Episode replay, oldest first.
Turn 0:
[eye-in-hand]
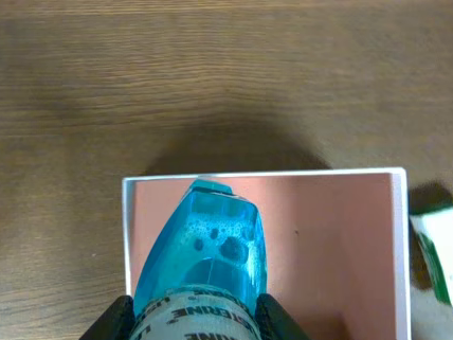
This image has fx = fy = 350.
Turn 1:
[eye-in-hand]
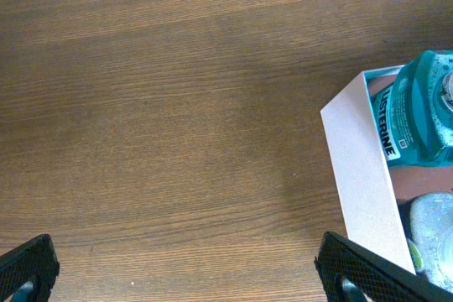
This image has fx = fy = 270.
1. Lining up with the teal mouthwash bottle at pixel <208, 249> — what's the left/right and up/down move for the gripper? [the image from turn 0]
0.2 inches right, then 0.6 inches up
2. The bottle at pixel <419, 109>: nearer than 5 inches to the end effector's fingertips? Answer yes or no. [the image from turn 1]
no
